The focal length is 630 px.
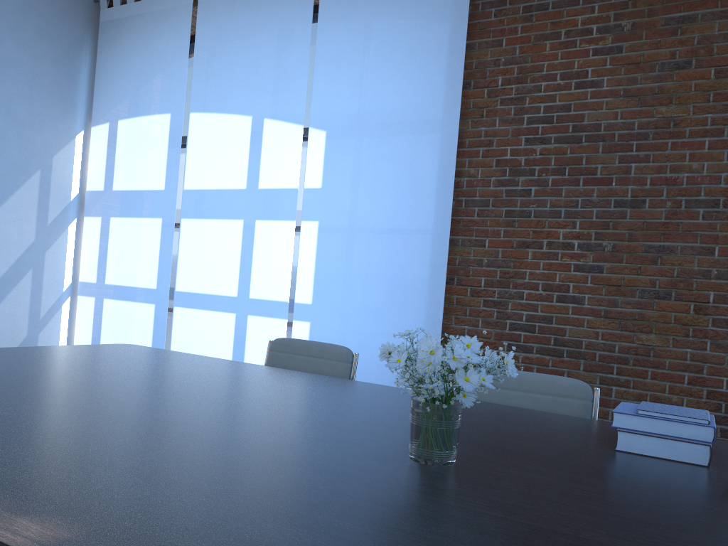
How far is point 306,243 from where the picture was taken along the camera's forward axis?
15.6ft

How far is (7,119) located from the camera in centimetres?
543

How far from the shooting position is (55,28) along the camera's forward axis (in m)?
5.74

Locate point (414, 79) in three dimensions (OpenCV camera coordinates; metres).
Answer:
(0.35, -1.51, 4.35)

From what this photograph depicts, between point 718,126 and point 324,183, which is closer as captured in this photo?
point 718,126

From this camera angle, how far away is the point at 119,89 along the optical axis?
5.84 meters

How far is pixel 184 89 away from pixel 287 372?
12.0 feet

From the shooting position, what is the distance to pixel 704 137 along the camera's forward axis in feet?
11.6

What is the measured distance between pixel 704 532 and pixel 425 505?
49cm

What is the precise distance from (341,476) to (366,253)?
330cm

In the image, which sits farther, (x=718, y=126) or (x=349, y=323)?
(x=349, y=323)

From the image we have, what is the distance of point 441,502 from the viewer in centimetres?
115

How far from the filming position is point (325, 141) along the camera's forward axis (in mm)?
4696

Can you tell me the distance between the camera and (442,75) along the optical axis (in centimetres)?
425

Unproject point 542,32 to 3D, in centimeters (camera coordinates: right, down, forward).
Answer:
(113, -169, 401)

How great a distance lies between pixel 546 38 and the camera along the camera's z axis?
157 inches

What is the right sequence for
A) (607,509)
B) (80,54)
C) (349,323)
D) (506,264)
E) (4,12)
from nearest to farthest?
(607,509) < (506,264) < (349,323) < (4,12) < (80,54)

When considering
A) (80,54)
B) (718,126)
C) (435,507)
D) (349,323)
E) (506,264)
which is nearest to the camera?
(435,507)

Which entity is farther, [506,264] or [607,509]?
[506,264]

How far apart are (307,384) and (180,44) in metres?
4.21

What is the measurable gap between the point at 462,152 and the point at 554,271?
102 centimetres

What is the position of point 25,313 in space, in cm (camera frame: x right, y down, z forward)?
(-306, 14, 570)

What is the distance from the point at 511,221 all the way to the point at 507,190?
0.20m
